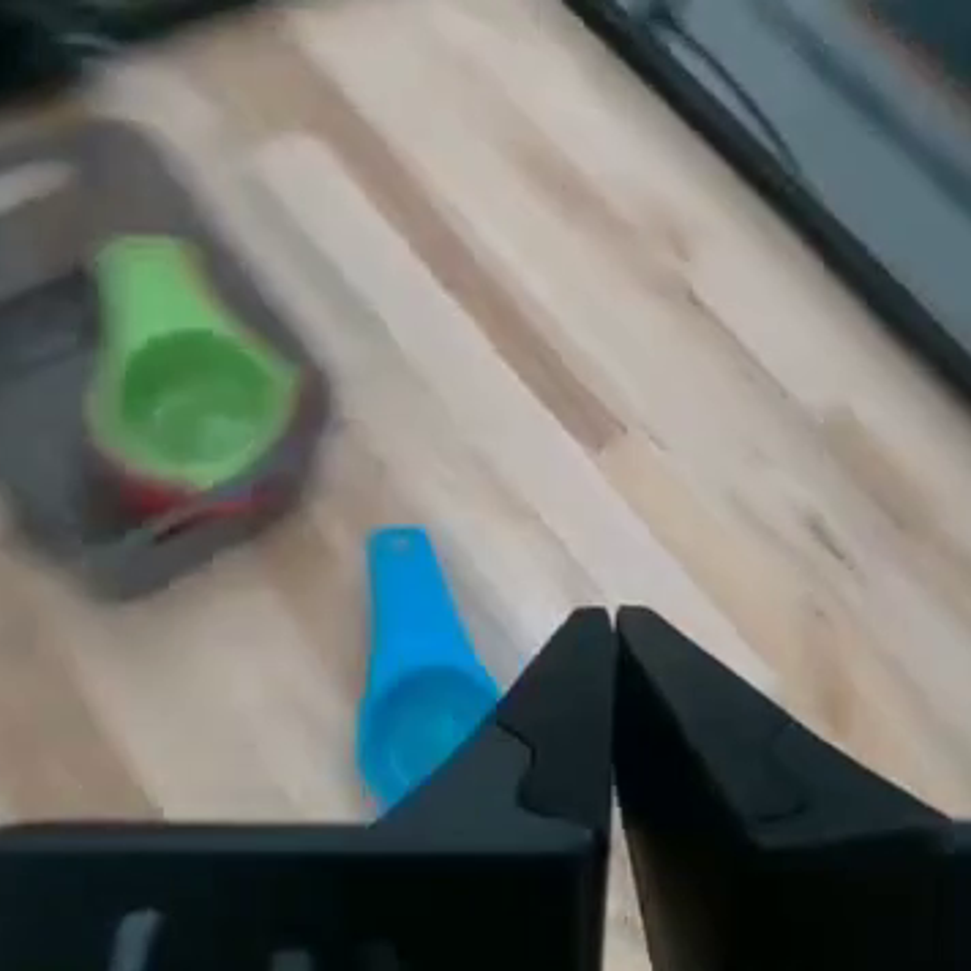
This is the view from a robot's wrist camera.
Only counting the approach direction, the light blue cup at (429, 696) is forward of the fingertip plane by 0.222 m.
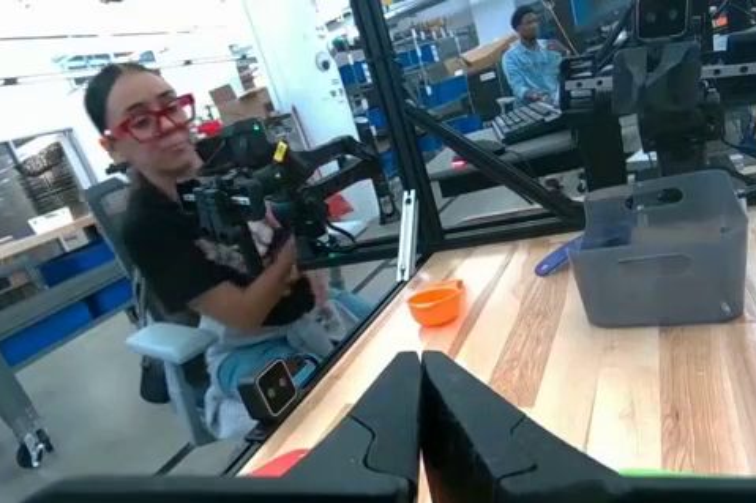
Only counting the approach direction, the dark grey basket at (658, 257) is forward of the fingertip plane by 0.306 m.
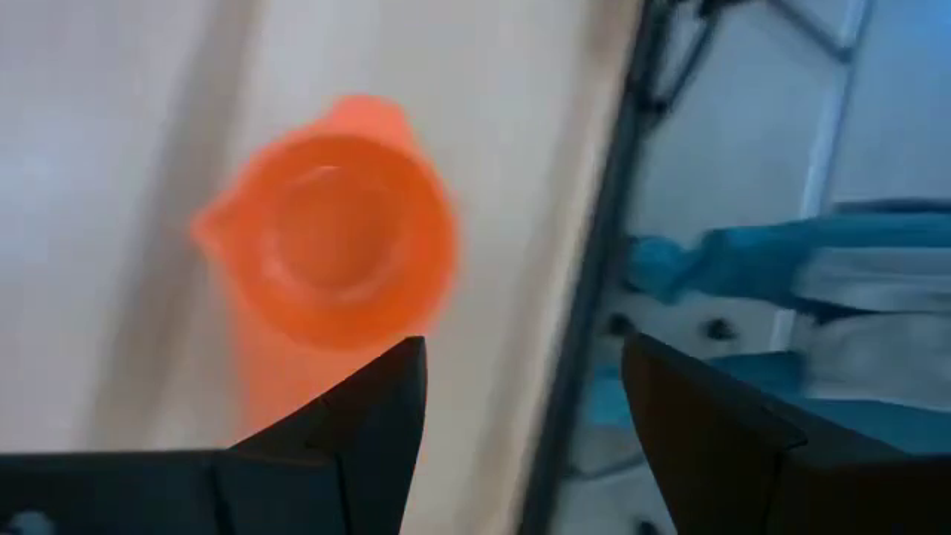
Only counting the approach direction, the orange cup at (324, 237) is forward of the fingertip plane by 0.033 m.
